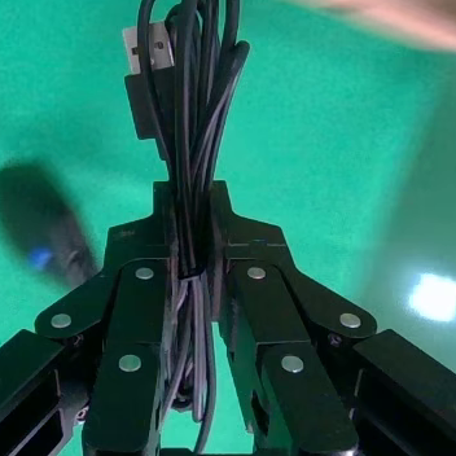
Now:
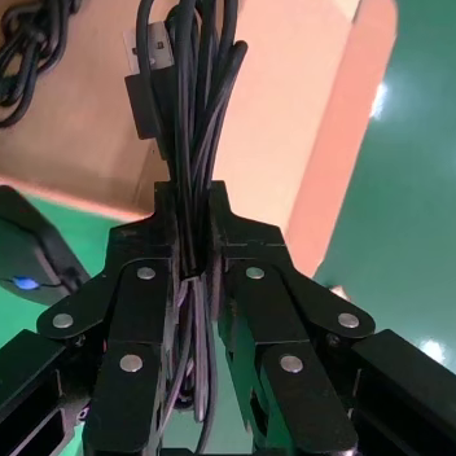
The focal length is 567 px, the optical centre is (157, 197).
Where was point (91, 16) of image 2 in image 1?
out of view
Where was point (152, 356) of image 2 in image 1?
on the gripper
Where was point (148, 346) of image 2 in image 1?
on the gripper
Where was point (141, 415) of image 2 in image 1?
on the gripper
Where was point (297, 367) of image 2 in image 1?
on the gripper
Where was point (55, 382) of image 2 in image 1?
on the gripper
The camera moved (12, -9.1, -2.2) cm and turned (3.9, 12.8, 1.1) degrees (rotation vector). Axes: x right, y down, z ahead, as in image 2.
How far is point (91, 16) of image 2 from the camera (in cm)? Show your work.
In image 1: out of view, so can't triangulate
Depth ≈ 40.8 cm
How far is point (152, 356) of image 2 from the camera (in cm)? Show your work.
In image 1: it moves with the camera, so can't triangulate
Depth ≈ 9.1 cm
